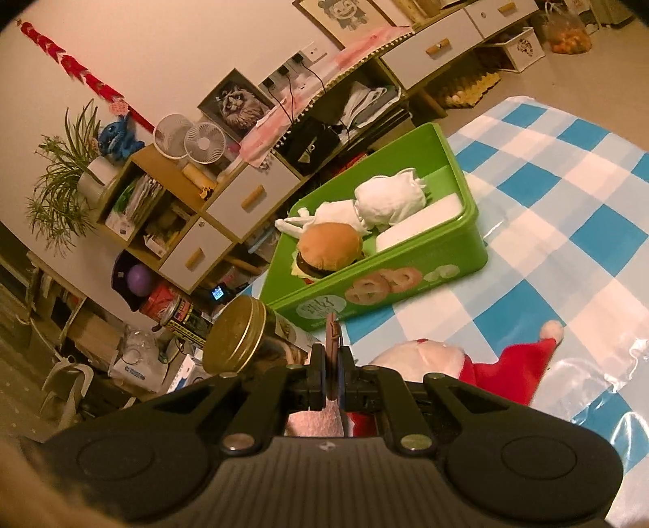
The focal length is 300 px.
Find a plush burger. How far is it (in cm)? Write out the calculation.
Position in the image: (329, 244)
Edge pixels: (297, 251), (362, 251)
Size in pixels = 362 − 297 = 65 px
True size ≈ 6.9 cm
Distance from the camera = focal length × true size / size in pixels = 300 × 6.9 / 65 = 31.8 cm
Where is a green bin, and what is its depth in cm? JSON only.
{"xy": [390, 280], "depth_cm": 26.4}
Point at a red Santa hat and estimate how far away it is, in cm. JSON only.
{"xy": [523, 366], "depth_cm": 14.2}
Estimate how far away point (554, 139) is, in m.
0.24
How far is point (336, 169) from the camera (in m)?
1.15
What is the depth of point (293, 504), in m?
0.04
